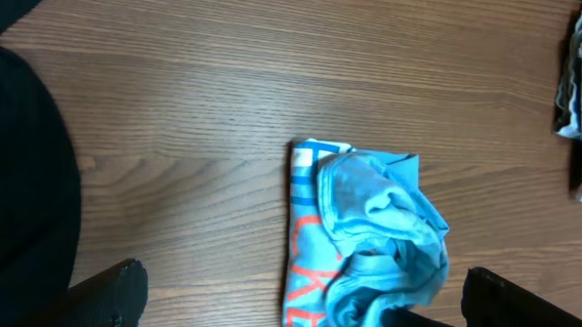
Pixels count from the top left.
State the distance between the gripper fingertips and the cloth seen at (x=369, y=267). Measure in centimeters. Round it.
I'd put it at 26 cm.

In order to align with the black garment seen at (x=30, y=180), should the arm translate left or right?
It's left for the black garment seen at (x=30, y=180).

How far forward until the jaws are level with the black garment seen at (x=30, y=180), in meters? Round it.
0.16 m forward.

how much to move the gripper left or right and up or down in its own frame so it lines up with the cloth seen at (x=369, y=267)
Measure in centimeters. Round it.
It's 6 cm right and 17 cm down.

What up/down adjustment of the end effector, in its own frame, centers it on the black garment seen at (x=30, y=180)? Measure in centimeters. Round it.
Go 6 cm down.

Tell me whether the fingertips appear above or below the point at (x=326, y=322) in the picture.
The fingertips appear above the point at (x=326, y=322) in the picture.

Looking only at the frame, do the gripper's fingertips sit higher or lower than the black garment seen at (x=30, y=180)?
The gripper's fingertips are lower in the frame.

